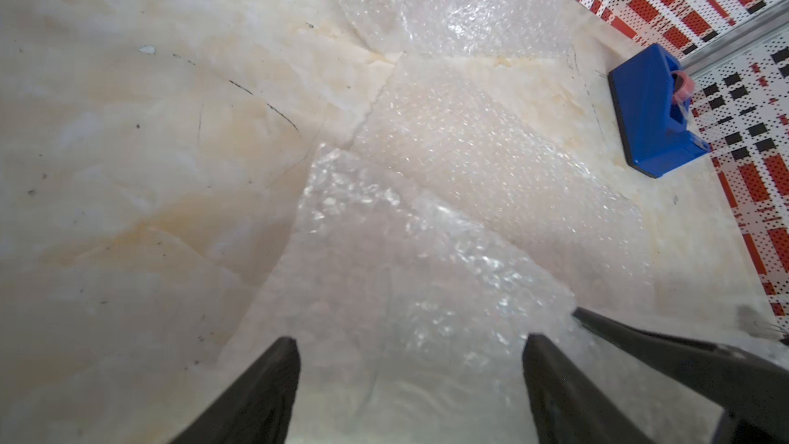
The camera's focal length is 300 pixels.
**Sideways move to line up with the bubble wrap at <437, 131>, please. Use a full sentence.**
The left/right gap between the gripper fingers and the bubble wrap at <437, 131> measures 0.02 metres right.

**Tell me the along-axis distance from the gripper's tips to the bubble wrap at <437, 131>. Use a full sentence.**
Moving straight along its axis, the tool tip reaches the level of the bubble wrap at <437, 131> after 0.17 metres.

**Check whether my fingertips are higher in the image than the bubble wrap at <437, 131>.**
No.

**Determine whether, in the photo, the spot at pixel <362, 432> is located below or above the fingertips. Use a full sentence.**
The spot at pixel <362, 432> appears below the fingertips in the photo.

